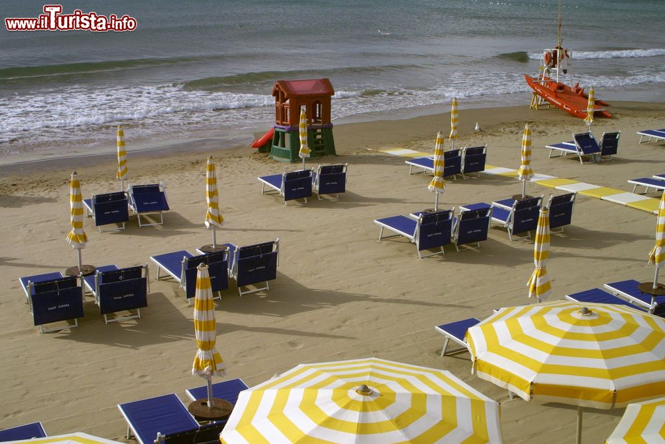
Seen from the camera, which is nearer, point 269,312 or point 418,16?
point 269,312

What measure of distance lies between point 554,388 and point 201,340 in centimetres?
306

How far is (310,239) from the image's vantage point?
1230 cm

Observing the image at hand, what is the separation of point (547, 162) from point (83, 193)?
10850 millimetres

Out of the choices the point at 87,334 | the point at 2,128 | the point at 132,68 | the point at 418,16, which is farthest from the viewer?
the point at 418,16

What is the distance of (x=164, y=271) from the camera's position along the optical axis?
36.3 feet

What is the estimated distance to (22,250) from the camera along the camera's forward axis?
1189cm

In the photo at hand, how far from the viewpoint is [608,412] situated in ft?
23.9

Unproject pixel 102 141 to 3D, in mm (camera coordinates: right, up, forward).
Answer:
(-7464, 2606, 23109)

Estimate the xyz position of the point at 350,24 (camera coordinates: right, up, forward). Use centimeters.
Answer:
(166, 1798, 6494)

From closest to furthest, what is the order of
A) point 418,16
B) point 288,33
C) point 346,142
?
1. point 346,142
2. point 288,33
3. point 418,16

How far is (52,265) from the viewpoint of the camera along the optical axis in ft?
37.0

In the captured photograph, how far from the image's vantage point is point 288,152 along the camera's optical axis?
699 inches

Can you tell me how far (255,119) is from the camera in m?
26.5

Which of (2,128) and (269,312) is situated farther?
(2,128)

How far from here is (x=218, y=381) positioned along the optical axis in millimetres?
8031

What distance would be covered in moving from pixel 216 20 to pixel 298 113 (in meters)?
50.6

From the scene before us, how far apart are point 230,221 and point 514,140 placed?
1021cm

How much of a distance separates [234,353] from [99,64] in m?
36.0

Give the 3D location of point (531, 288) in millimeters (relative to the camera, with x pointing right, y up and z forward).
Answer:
(2209, -738, 7914)

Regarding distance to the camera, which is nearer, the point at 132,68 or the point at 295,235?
the point at 295,235

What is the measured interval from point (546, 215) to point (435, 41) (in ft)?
164

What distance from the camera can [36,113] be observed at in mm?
27859
